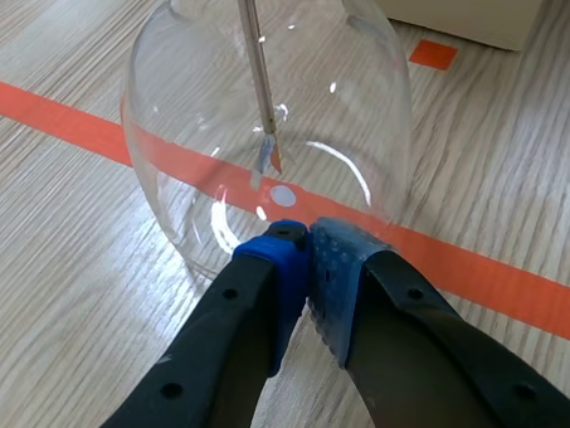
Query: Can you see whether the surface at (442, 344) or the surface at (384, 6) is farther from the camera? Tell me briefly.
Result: The surface at (384, 6) lies farther out.
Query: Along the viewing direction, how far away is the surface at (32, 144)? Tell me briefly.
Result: It's 0.241 metres away.
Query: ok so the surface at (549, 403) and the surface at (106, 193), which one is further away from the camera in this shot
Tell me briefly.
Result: I think the surface at (106, 193).
